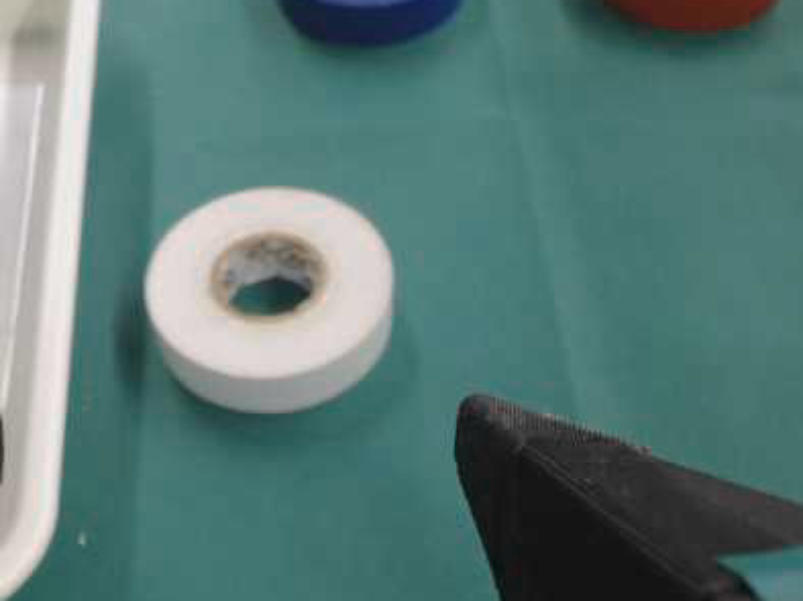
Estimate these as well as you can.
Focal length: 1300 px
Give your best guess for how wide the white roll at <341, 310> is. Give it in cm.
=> 7.4 centimetres
